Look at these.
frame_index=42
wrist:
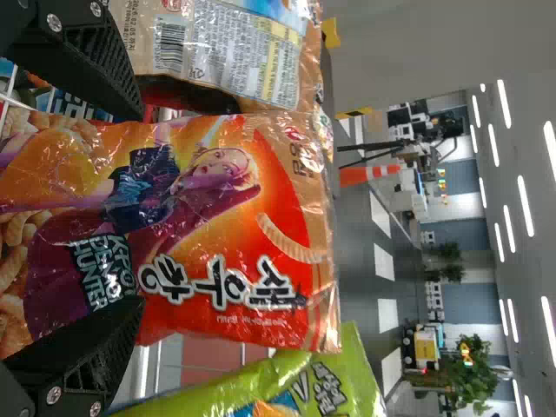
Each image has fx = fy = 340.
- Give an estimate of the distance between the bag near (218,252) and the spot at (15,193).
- 12.0 cm
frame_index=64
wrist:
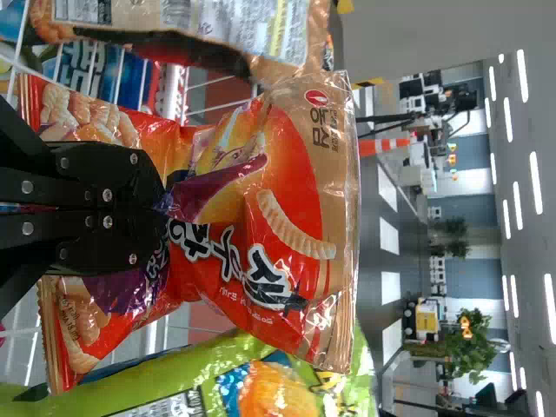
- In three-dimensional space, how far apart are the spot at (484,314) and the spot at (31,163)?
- 689.4 cm
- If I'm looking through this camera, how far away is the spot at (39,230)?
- 10.0 cm
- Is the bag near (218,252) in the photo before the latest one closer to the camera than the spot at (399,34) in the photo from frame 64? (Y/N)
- Y
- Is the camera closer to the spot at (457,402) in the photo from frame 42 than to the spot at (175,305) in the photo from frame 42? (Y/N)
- N
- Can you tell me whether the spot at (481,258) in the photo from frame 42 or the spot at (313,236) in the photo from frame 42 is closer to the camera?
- the spot at (313,236) in the photo from frame 42
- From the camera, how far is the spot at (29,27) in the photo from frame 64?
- 21.9 cm
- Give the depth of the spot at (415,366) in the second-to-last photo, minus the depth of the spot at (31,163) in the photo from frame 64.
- 548.7 cm
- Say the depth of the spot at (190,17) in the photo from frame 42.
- 23.1 cm
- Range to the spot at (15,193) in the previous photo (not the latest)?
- 19.3 cm
